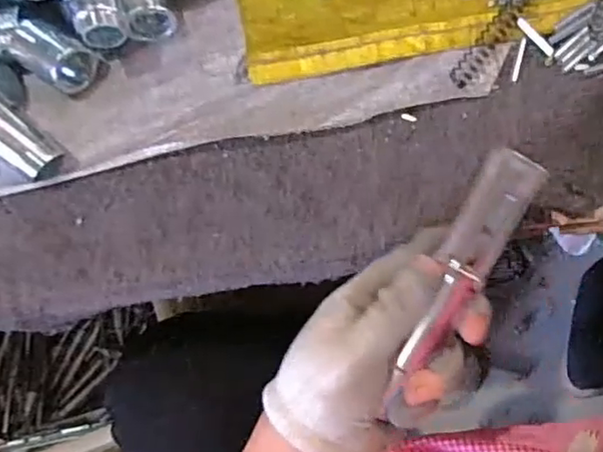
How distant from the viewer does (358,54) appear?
0.369 meters

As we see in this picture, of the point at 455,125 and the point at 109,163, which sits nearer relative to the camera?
the point at 455,125

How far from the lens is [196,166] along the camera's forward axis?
0.380 m

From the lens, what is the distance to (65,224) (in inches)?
15.30

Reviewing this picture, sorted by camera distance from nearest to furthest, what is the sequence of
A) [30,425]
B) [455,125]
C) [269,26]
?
[455,125]
[269,26]
[30,425]

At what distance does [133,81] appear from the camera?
402 mm

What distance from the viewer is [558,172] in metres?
0.326

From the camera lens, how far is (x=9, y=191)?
0.400 metres

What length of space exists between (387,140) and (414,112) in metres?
0.024

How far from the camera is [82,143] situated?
40.2cm

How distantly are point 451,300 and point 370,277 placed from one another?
0.042m

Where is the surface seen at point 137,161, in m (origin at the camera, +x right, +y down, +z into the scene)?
(-0.088, -0.035, 0.387)

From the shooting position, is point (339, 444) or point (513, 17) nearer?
point (339, 444)

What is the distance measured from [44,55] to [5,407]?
58.0 centimetres

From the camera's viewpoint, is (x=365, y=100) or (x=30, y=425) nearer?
(x=365, y=100)

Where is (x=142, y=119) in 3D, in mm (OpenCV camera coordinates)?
(-87, -60, 396)

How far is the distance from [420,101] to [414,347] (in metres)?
0.149

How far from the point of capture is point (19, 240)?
39.3cm

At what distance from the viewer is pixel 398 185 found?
349mm

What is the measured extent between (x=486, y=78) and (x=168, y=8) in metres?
0.189

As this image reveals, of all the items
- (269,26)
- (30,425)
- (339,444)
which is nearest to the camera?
(339,444)

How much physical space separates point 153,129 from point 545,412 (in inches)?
28.00

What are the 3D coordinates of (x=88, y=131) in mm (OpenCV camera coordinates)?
(-118, -53, 404)
